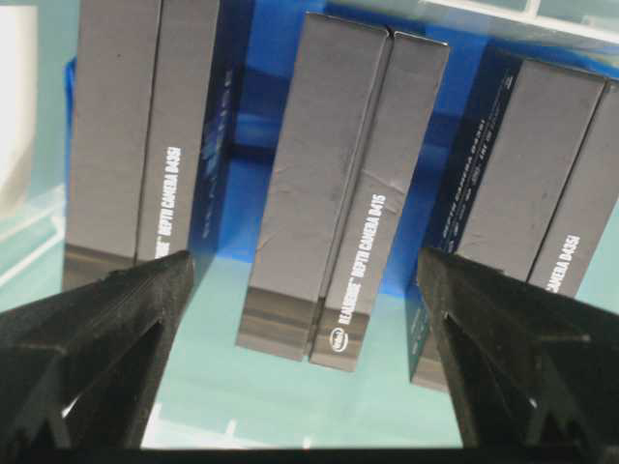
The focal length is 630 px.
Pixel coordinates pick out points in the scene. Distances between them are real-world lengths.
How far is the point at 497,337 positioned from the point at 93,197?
19.7 cm

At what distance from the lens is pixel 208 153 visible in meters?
0.271

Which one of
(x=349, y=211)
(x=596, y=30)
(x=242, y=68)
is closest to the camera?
(x=596, y=30)

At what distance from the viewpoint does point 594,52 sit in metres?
0.267

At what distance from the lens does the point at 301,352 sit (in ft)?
0.905

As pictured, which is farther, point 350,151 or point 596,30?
point 350,151

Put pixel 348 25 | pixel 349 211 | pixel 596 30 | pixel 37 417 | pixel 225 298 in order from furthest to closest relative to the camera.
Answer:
pixel 225 298
pixel 349 211
pixel 348 25
pixel 596 30
pixel 37 417

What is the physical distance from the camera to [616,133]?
0.231 meters

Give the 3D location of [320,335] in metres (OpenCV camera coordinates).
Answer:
(0.007, 0.041, 0.272)

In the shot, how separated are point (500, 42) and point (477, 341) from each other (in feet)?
0.726

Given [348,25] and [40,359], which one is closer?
[40,359]

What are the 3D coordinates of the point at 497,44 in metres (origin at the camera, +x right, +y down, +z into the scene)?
(0.091, -0.093, 0.298)

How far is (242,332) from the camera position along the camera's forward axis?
27.5cm

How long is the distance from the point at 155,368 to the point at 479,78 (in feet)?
0.737

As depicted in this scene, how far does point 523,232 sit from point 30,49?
22.0 centimetres

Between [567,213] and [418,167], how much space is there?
103 mm

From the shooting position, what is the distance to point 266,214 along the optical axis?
25.5 cm

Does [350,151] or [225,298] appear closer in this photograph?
[350,151]

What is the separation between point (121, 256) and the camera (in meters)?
0.267

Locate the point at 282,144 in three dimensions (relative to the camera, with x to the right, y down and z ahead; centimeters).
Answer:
(-0.9, -3.7, 24.4)

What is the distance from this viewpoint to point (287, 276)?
0.264m

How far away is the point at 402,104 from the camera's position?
23.3 centimetres

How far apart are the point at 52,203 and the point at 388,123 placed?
0.610 ft
